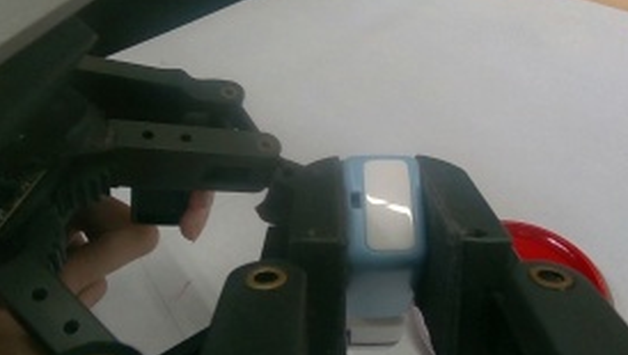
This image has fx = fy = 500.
What's the depth to the spot at pixel (603,92)? In metres, please. Answer in JSON.
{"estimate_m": 0.308}
which is nearer, the spot at pixel (374,326) or the spot at pixel (427,351)
Answer in JSON.
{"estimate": "spot at pixel (374,326)"}
Distance between the spot at pixel (374,326) and the spot at pixel (583,285) please
In metres, please. Answer in JSON.
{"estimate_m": 0.045}
Range to the spot at pixel (351,259)? In metres, please. Answer in JSON.
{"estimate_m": 0.087}
is the spot at pixel (583,285) further away than 0.1 m from cam
Answer in JSON.
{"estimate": false}
Tell me the distance between the spot at pixel (438,303) and the spot at pixel (482,209). In metres, please. Answer in JSON.
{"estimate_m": 0.017}
does the camera sit more than 0.04 m from the spot at pixel (438,303)
Answer in JSON.
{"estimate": true}
